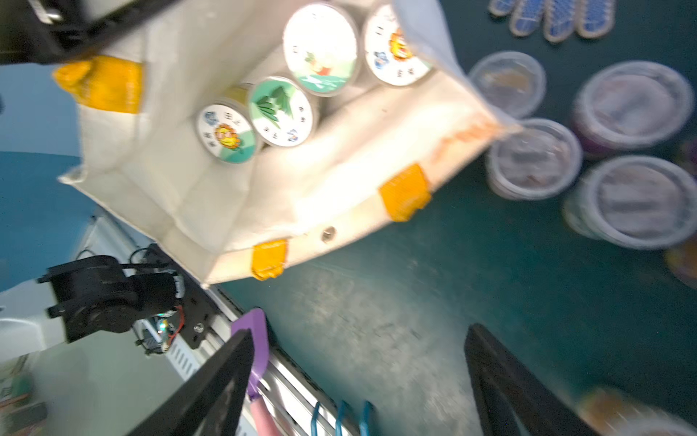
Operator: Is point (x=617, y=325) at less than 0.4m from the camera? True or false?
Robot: true
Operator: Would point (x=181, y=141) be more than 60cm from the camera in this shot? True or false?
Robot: false
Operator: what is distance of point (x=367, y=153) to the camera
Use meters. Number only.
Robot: 0.222
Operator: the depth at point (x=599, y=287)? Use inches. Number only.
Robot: 9.5
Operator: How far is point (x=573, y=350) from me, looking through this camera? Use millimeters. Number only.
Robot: 240
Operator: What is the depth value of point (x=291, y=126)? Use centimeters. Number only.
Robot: 28.5
